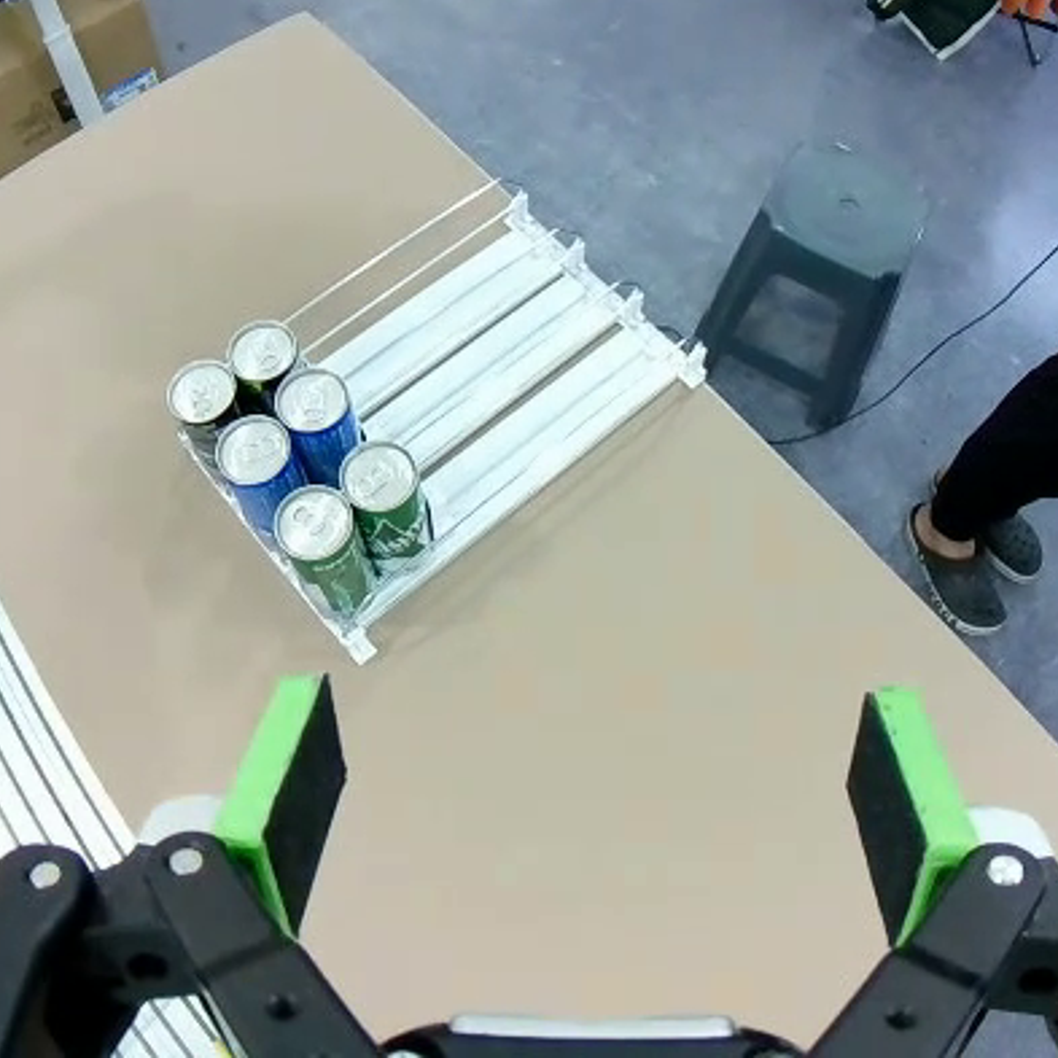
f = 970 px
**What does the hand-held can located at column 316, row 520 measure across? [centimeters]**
4.4 centimeters

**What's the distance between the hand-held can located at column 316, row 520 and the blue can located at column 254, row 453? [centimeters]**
6.7 centimeters

